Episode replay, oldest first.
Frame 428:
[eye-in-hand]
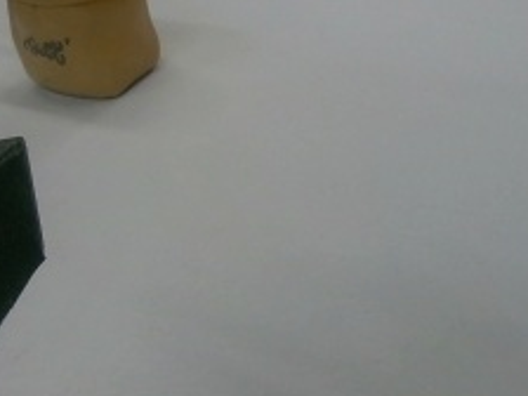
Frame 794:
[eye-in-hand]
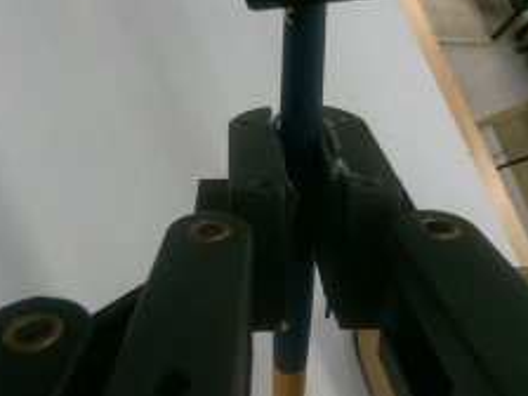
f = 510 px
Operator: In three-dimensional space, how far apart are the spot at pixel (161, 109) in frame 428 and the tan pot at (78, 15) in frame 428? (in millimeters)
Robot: 65 mm
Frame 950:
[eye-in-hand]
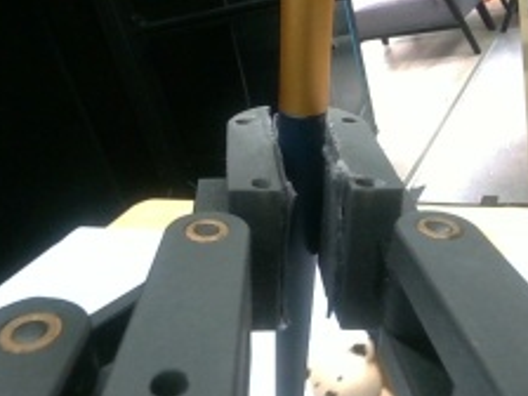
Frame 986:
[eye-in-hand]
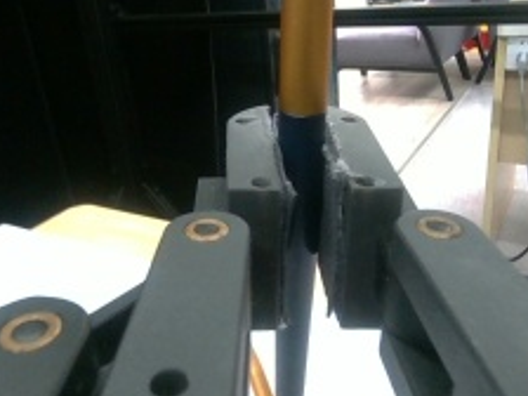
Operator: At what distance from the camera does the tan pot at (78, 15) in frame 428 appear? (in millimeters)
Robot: 263 mm
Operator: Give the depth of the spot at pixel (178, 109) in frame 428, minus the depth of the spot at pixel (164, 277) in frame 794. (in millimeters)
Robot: 216 mm
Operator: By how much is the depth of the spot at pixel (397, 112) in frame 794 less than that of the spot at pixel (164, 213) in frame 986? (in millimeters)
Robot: 1243 mm
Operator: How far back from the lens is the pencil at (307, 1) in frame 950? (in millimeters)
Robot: 85 mm
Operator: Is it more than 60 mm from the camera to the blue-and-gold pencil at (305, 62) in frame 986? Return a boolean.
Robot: true
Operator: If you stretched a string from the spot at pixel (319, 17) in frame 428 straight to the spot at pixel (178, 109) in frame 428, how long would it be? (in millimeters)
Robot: 142 mm
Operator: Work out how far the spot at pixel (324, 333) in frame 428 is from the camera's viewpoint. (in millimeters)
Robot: 167 mm
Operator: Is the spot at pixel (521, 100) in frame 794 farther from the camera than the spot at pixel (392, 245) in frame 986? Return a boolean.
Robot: true
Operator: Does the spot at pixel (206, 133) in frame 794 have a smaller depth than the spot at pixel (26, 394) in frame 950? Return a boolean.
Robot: false
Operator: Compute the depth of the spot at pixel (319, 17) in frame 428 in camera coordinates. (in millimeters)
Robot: 359 mm
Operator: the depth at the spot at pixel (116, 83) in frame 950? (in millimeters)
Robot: 1443 mm
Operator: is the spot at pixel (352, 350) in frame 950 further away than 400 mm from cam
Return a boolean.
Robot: false
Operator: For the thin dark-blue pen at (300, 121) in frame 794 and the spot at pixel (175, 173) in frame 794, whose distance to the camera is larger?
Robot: the spot at pixel (175, 173) in frame 794
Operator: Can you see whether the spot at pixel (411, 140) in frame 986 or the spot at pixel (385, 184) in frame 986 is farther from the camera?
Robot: the spot at pixel (411, 140) in frame 986
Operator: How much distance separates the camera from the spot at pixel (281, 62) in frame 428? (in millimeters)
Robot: 313 mm
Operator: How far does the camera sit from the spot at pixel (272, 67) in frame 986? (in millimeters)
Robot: 1479 mm
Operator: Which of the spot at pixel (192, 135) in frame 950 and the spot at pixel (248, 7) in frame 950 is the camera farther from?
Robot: the spot at pixel (192, 135) in frame 950
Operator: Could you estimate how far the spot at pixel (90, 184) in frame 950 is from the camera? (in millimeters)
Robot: 1460 mm
